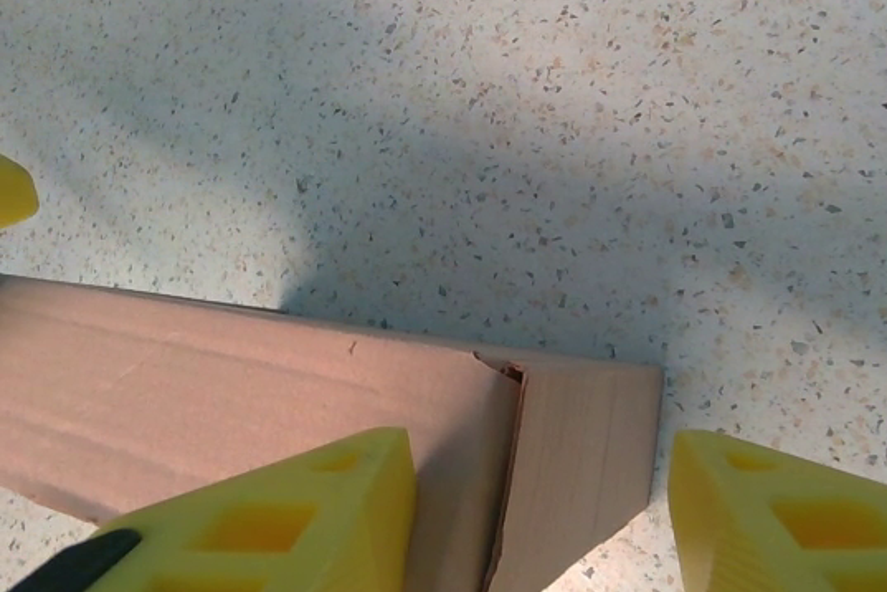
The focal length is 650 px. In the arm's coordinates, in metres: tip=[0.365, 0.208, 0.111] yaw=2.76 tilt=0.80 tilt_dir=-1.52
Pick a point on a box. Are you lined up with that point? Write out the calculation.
Box: at (141, 397)
Going straight down, the gripper lands at: (562, 455)
Gap right in the image ≈ -0.087 m
Gap up in the image ≈ 0.008 m
Image right, in the arm's axes = (cos(yaw), sin(yaw)) = (cos(2.76), sin(2.76)) = (-0.928, 0.372)
Image up, in the arm's axes = (-sin(yaw), cos(yaw)) = (-0.372, -0.928)
Move = gap right · image right + gap up · image up = -0.087 · (-0.928, 0.372) + 0.008 · (-0.372, -0.928) = (0.078, -0.040) m
Goal = tip + move = (0.365, 0.208) + (0.078, -0.040) = (0.443, 0.168) m
Length of the move = √(0.078² + (-0.040)²) = 0.088 m
Lined up (within 0.02 m)? 0.088 ≥ 0.02, so no
